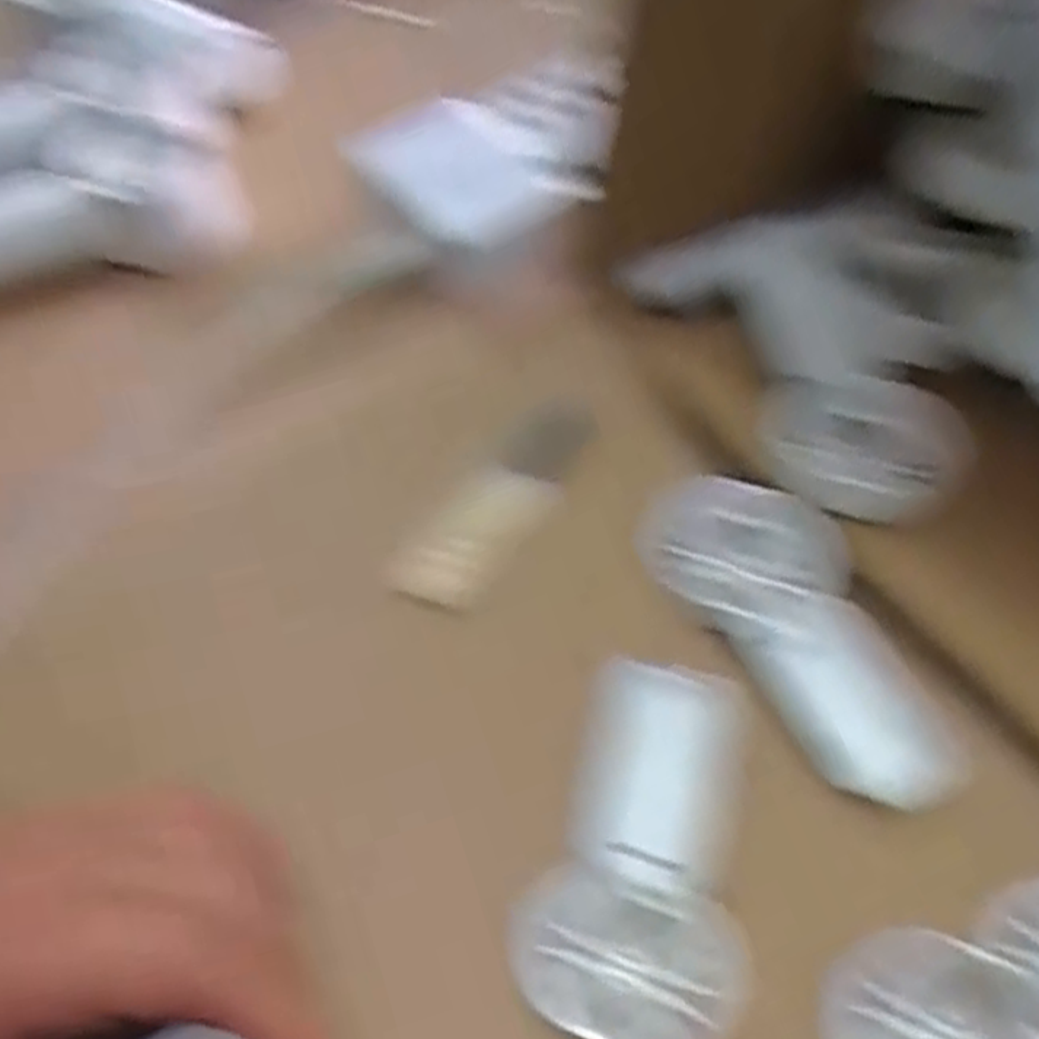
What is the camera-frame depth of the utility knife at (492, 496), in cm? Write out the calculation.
Edge pixels: (580, 407), (415, 601)
Real size across the view ≈ 8.7 cm
Apparent size = √((580 - 415)² + (601 - 407)²) = 255 px
Focal length ≈ 1090 px
Distance = focal length × real size / apparent size = 1090 × 8.7 / 255 = 37.2 cm
